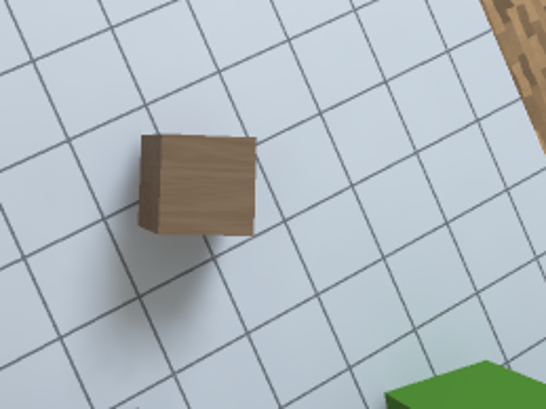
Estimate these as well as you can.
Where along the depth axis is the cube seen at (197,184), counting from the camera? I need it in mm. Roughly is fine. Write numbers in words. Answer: three hundred thirty-four millimetres
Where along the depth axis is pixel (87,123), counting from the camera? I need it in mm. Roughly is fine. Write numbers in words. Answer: three hundred fifty-six millimetres
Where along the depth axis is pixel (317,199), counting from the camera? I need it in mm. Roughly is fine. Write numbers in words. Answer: three hundred ninety-eight millimetres
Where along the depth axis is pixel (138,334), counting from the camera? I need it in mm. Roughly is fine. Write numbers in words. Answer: three hundred seventy-one millimetres
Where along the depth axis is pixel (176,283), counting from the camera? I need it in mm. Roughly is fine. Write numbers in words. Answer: three hundred seventy-six millimetres
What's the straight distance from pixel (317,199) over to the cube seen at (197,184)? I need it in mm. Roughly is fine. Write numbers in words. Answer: eighty-two millimetres
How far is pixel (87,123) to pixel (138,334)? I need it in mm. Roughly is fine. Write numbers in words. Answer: ninety-six millimetres
